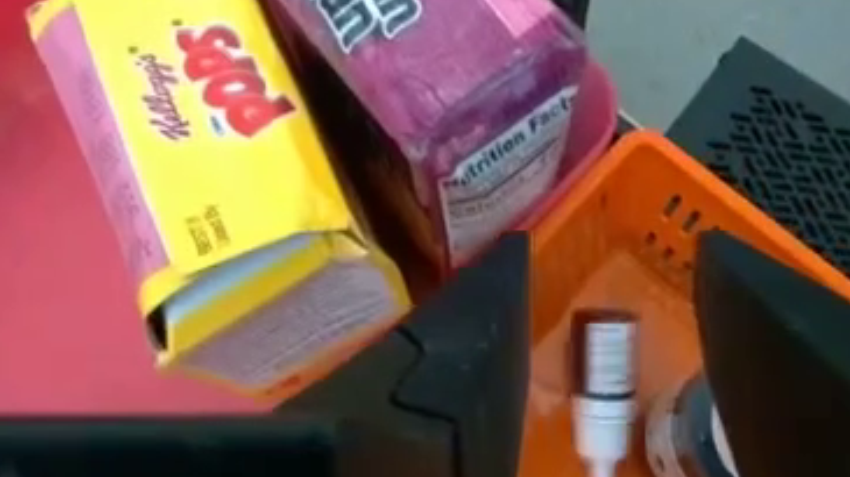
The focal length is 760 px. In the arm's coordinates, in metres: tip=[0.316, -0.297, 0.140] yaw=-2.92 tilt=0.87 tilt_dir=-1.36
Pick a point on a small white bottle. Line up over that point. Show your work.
Small white bottle: pixel (601, 385)
Where the gripper would land: (571, 402)
Gap right in the image: about 0.008 m
Gap up in the image: about 0.003 m
Image right, in the arm's axes = (cos(yaw), sin(yaw)) = (cos(-2.92), sin(-2.92)) = (-0.976, -0.220)
Image up, in the arm's axes = (-sin(yaw), cos(yaw)) = (0.220, -0.976)
Move = gap right * image right + gap up * image up = 0.008 * (-0.976, -0.220) + 0.003 * (0.220, -0.976) = (-0.007, -0.005) m
Target = tip + move = (0.316, -0.297) + (-0.007, -0.005) = (0.309, -0.302) m
Length of the move = sqrt((-0.007)^2 + (-0.005)^2) = 0.009 m
Lined up before the move (within 0.02 m)? 0.009 < 0.02, so yes
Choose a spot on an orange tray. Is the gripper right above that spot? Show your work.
Orange tray: pixel (664, 319)
Where the gripper would land: (571, 402)
Gap right in the image: about 0.031 m
Gap up in the image: about 0.029 m
Image right, in the arm's axes = (cos(yaw), sin(yaw)) = (cos(-2.92), sin(-2.92)) = (-0.976, -0.220)
Image up, in the arm's axes = (-sin(yaw), cos(yaw)) = (0.220, -0.976)
Move = gap right * image right + gap up * image up = 0.031 * (-0.976, -0.220) + 0.029 * (0.220, -0.976) = (-0.024, -0.035) m
Target = tip + move = (0.316, -0.297) + (-0.024, -0.035) = (0.292, -0.332) m
Length of the move = sqrt((-0.024)^2 + (-0.035)^2) = 0.042 m
Lined up (within 0.02 m)? 0.042 >= 0.02, so no
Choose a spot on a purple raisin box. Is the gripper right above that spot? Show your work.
Purple raisin box: pixel (429, 36)
Where the gripper would land: (571, 402)
Gap right in the image: about -0.031 m
Gap up in the image: about 0.046 m
Image right, in the arm's axes = (cos(yaw), sin(yaw)) = (cos(-2.92), sin(-2.92)) = (-0.976, -0.220)
Image up, in the arm's axes = (-sin(yaw), cos(yaw)) = (0.220, -0.976)
Move = gap right * image right + gap up * image up = -0.031 * (-0.976, -0.220) + 0.046 * (0.220, -0.976) = (0.040, -0.038) m
Target = tip + move = (0.316, -0.297) + (0.040, -0.038) = (0.356, -0.335) m
Length of the move = sqrt(0.040^2 + (-0.038)^2) = 0.055 m
Lined up (within 0.02 m)? 0.055 >= 0.02, so no
